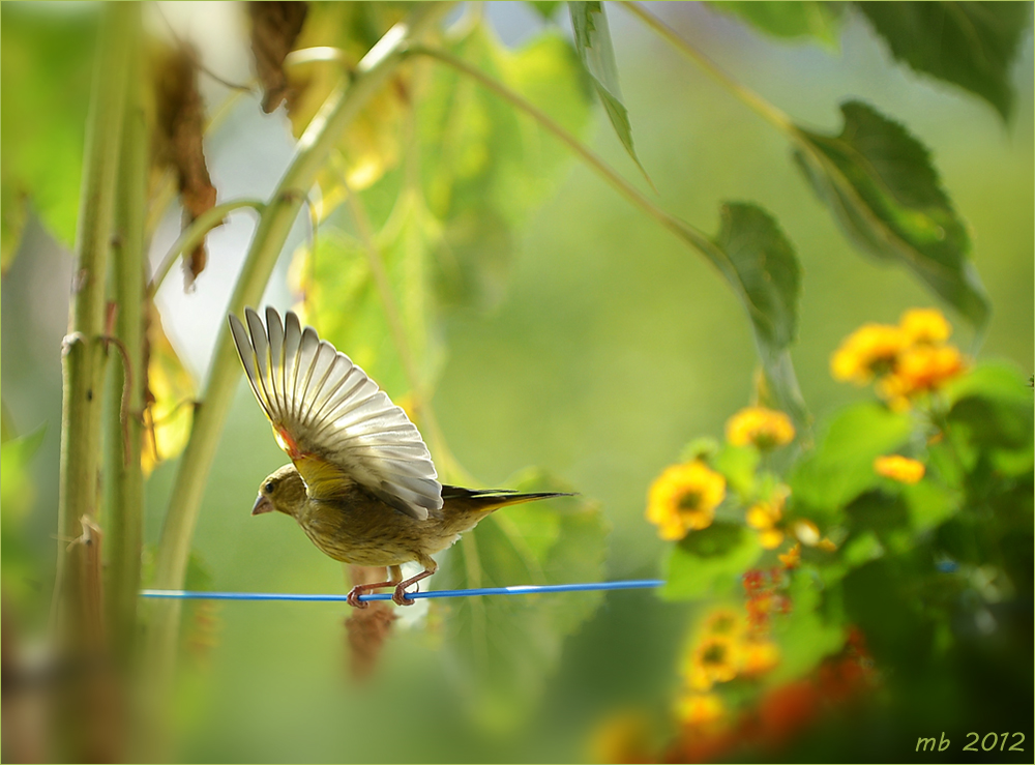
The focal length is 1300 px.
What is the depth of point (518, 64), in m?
1.063
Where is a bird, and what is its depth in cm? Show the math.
Position in the image: (352, 459)
Opposite edges: (231, 313), (436, 567)
Size in the image = √((436 − 231)² + (567 − 313)²) = 326 px
Physical size ≈ 13.7 cm
Distance = focal length × physical size / size in the image = 1300 × 13.7 / 326 = 54.6 cm
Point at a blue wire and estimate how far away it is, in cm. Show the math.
Position in the image: (413, 595)
Opposite edges: (144, 595), (661, 583)
Size in the image = √((661 − 144)² + (595 − 583)²) = 517 px
Physical size ≈ 22.1 cm
Distance = focal length × physical size / size in the image = 1300 × 22.1 / 517 = 55.6 cm
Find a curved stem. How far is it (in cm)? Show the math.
Position in the image: (571, 144)
Opposite edges: (414, 45), (710, 245)
Size in the image = √((710 − 414)² + (245 − 45)²) = 357 px
Physical size ≈ 20.8 cm
Distance = focal length × physical size / size in the image = 1300 × 20.8 / 357 = 75.7 cm
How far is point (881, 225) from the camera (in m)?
0.833
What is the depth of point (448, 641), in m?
0.592
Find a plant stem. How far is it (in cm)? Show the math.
Position in the image: (131, 366)
Opposite edges: (121, 656), (137, 15)
Size in the image = √((137 − 121)² + (656 − 15)²) = 641 px
Physical size ≈ 31.9 cm
Distance = focal length × physical size / size in the image = 1300 × 31.9 / 641 = 64.7 cm
